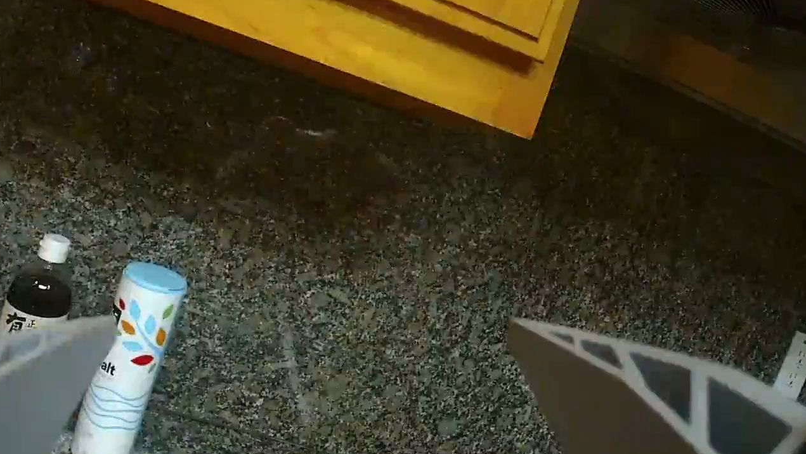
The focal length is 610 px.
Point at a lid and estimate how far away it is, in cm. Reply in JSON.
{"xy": [154, 277], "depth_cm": 62.2}
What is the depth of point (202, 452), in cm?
71.2
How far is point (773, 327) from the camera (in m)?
0.884
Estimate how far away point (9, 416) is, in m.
0.081
